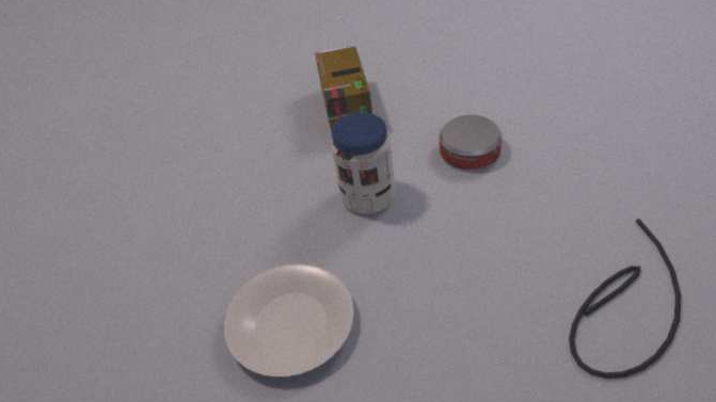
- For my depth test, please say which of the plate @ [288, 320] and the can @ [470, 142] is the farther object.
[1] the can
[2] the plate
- 1
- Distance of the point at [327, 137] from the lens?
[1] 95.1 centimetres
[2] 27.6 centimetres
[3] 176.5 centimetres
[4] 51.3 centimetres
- 1
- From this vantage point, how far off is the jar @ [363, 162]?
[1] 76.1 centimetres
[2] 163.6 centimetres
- 1
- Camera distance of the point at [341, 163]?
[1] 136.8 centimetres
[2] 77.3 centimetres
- 2
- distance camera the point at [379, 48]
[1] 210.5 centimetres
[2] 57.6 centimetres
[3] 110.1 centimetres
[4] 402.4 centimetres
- 3
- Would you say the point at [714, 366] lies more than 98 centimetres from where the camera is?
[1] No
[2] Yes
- 1
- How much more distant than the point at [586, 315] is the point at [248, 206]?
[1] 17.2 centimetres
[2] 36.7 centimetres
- 1
